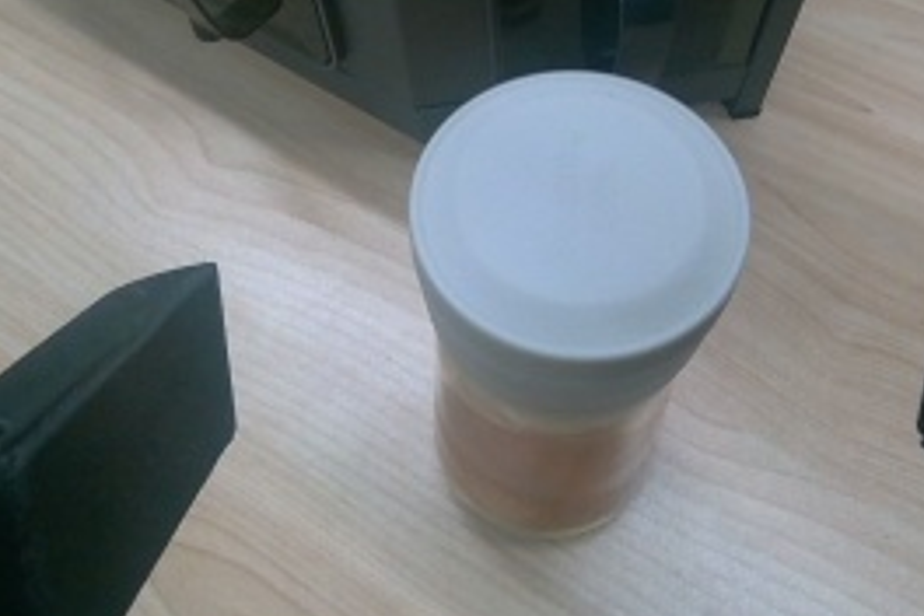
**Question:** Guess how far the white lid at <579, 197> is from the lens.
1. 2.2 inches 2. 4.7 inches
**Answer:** 2

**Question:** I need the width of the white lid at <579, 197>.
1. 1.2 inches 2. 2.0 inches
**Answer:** 2

